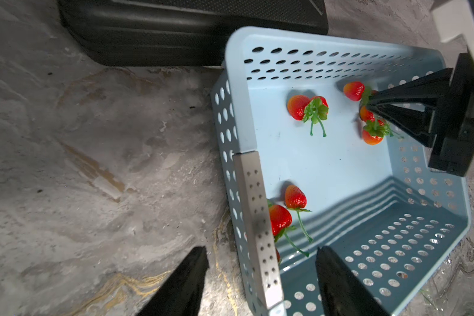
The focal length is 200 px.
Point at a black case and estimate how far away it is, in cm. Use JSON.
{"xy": [138, 18], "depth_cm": 10.7}
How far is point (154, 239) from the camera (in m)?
0.16
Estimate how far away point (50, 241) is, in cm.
12.8
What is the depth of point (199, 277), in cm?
8.8
